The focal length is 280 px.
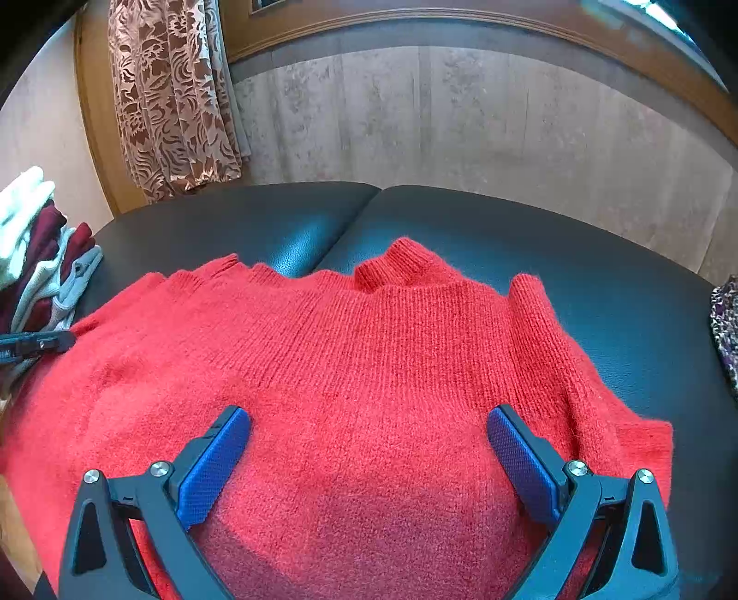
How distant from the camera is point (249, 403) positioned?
0.123m

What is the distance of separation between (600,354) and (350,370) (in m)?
0.196

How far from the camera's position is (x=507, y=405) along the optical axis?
0.345ft

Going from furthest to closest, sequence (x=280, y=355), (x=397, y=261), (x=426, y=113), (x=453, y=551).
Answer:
(x=426, y=113)
(x=397, y=261)
(x=280, y=355)
(x=453, y=551)

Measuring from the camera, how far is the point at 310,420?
11.7cm

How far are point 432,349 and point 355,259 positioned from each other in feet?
0.468

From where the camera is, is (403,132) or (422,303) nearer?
(422,303)

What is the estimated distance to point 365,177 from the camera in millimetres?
590

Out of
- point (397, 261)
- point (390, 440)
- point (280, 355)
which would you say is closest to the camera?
point (390, 440)

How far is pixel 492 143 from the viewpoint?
0.428m

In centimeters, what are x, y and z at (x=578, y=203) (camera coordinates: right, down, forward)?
(42.0, -24.4, 42.5)

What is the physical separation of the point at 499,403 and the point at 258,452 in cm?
10.8

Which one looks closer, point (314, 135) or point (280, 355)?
point (280, 355)

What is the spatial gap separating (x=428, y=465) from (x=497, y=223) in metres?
0.297

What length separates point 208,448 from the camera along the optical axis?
0.079 metres

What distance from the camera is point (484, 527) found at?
0.253 feet

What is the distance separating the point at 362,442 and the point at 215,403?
74 millimetres

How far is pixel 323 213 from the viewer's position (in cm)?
33.2

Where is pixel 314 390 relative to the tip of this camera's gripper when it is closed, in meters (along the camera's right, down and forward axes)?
(-0.027, -0.006, 0.001)

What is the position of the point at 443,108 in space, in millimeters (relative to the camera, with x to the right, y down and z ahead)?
(138, -408, 413)

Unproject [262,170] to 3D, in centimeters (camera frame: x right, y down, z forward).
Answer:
(-29.1, -41.3, 64.8)

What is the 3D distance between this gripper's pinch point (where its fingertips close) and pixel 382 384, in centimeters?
1.0

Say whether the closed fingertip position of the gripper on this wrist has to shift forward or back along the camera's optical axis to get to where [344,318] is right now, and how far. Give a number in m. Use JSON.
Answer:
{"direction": "forward", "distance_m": 0.038}

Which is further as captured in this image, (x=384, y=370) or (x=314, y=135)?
(x=314, y=135)

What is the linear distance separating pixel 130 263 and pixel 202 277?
244 millimetres

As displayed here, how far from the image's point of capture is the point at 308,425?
0.115m

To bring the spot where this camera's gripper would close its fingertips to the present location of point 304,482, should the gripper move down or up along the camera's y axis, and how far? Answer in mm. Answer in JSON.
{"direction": "down", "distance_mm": 23}
